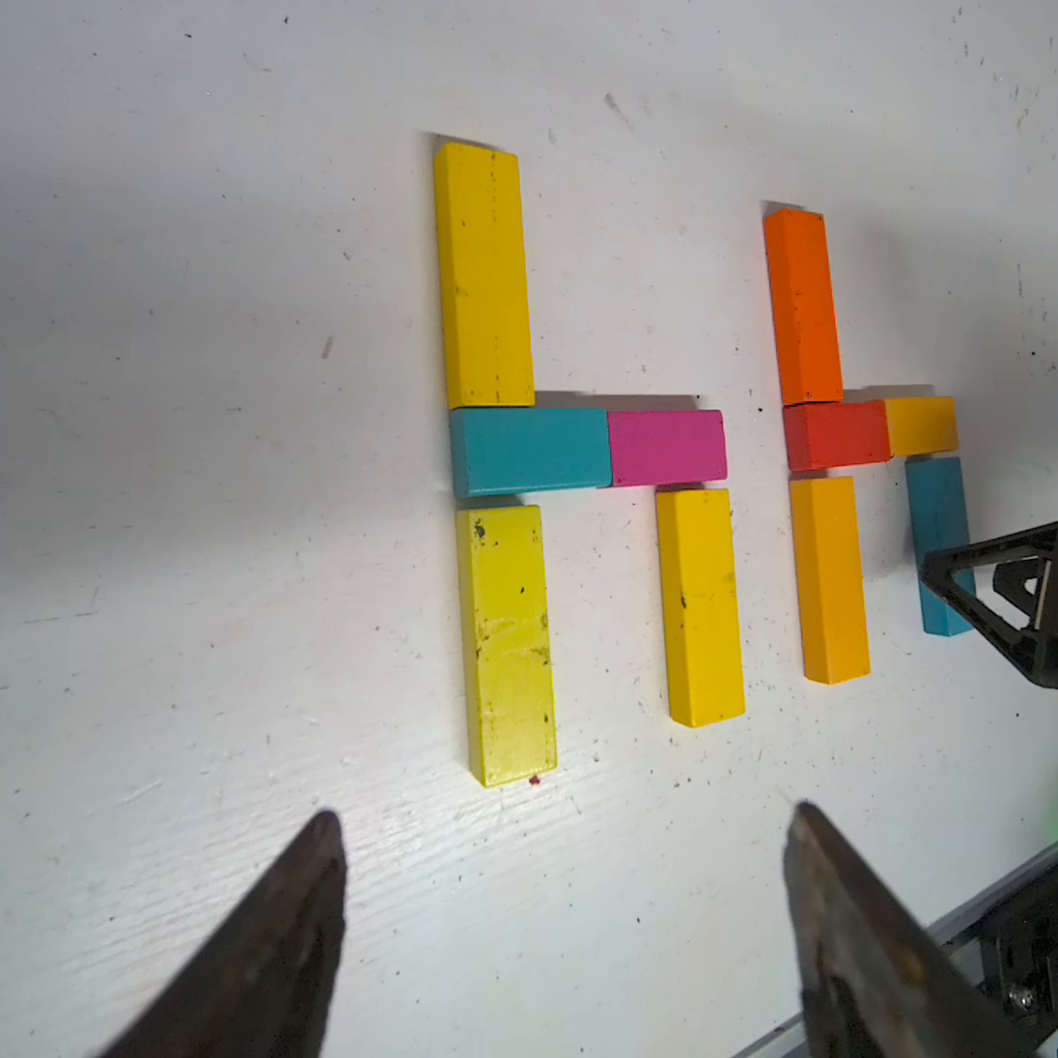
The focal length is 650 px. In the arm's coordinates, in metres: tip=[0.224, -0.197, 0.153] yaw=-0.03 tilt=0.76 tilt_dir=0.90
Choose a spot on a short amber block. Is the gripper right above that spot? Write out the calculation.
Short amber block: pixel (922, 423)
Going straight down, the gripper lands at: (353, 677)
Gap right in the picture ≈ 0.292 m
Gap up in the picture ≈ 0.102 m
Picture right, in the arm's axes = (cos(yaw), sin(yaw)) = (cos(-0.03), sin(-0.03)) = (1.000, -0.030)
Picture up, in the arm's axes = (-sin(yaw), cos(yaw)) = (0.030, 1.000)
Move = gap right × picture right + gap up × picture up = 0.292 × (1.000, -0.030) + 0.102 × (0.030, 1.000) = (0.295, 0.093) m
Target = tip + move = (0.224, -0.197) + (0.295, 0.093) = (0.519, -0.104) m
Distance to move = √(0.295² + 0.093²) = 0.309 m
Lined up (within 0.02 m)? 0.309 ≥ 0.02, so no
